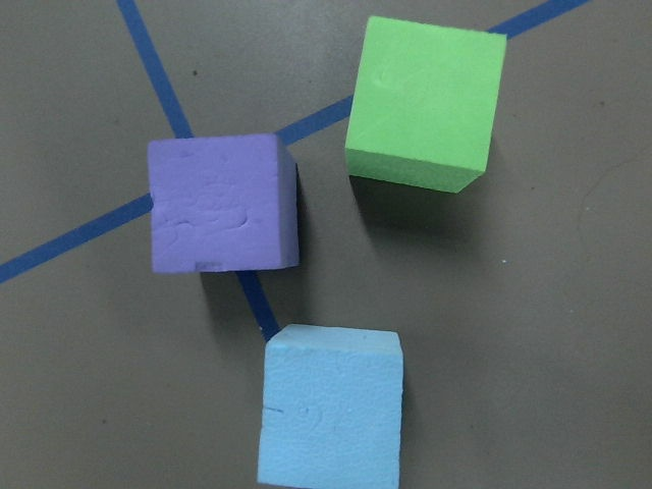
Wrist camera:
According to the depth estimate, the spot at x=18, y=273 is 10.9 inches from the camera.
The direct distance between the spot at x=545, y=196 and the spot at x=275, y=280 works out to 6.0 inches.
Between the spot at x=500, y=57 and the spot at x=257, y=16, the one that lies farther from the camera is the spot at x=257, y=16.
